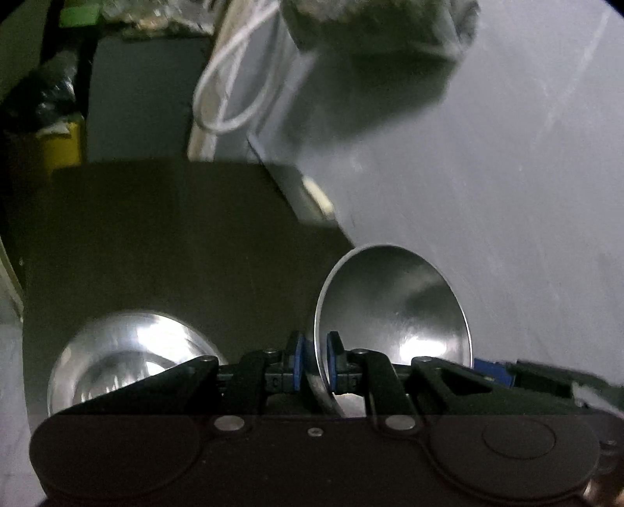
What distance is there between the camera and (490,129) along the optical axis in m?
0.27

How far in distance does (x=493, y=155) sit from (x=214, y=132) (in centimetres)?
55.7

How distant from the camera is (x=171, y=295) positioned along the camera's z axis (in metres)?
0.28

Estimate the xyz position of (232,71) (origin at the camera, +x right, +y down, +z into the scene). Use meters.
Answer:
(-0.199, -0.468, 0.567)

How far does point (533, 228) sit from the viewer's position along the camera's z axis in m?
0.25

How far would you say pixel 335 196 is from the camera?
1.634 feet

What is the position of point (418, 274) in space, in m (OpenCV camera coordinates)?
(0.067, 0.005, 0.182)

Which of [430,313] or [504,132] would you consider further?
[504,132]

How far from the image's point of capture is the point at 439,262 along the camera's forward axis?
14.17 inches

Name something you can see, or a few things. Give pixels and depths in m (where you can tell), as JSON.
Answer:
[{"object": "grey wall", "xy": [488, 156], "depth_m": 0.282}, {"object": "shiny steel bowl", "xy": [394, 308], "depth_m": 0.181}, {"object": "dark table", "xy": [176, 234], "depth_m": 0.334}, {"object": "yellow container", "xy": [62, 144]}]

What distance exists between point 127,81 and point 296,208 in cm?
81.4

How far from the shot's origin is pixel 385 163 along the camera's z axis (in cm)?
40.5

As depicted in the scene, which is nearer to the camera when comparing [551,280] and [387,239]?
[551,280]

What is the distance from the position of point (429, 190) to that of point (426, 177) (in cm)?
1.8

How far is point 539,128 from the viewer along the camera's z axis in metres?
0.22

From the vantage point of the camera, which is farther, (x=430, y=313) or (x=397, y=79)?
(x=397, y=79)

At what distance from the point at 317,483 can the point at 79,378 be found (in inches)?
9.09

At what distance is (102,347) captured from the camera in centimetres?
18.9
